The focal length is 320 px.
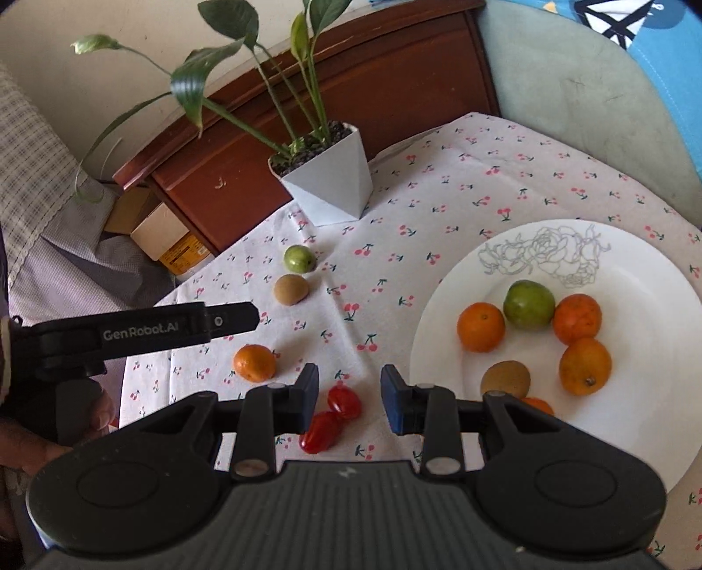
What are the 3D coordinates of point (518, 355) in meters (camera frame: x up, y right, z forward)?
(-0.036, 0.102, 0.172)

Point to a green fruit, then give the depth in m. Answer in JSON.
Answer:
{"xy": [528, 305], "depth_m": 0.162}

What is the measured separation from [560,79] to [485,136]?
0.121 metres

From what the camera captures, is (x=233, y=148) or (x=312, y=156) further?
(x=233, y=148)

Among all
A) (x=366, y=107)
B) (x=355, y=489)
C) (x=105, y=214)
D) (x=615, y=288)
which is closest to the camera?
(x=355, y=489)

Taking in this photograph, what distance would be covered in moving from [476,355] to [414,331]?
1.96 inches

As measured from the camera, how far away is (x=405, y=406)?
0.096 meters

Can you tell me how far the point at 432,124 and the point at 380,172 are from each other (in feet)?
0.346

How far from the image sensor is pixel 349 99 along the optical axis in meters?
0.324

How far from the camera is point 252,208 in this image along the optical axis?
384mm

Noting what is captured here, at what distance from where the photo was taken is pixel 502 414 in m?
0.073

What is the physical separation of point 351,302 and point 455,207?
0.128 meters

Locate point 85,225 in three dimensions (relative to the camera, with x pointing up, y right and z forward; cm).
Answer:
(11.8, -44.0, 41.3)

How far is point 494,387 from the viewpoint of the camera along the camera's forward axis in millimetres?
150

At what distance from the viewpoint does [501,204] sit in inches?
9.98

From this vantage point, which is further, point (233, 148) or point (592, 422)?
point (233, 148)

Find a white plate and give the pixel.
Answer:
(636, 351)

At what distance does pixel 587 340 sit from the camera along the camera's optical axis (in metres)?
0.133

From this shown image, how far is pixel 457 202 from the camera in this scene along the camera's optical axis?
0.279 m
